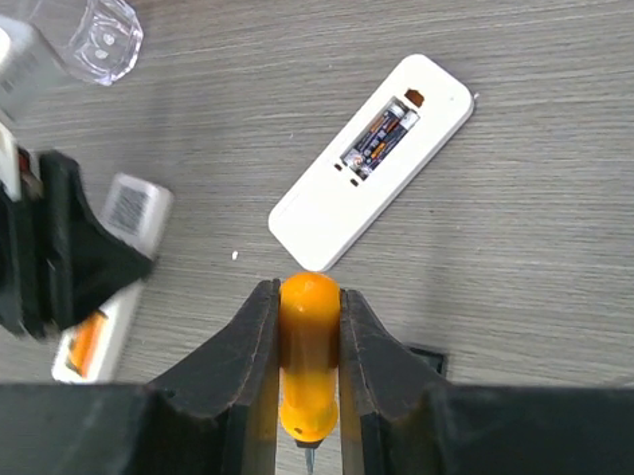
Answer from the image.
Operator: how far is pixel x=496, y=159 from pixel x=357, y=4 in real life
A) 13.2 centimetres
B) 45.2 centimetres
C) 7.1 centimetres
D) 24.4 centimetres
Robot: A
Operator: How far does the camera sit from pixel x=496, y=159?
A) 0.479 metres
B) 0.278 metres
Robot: B
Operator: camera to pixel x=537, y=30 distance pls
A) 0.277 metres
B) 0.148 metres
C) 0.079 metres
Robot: A
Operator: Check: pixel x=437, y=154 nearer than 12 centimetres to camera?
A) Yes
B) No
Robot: B
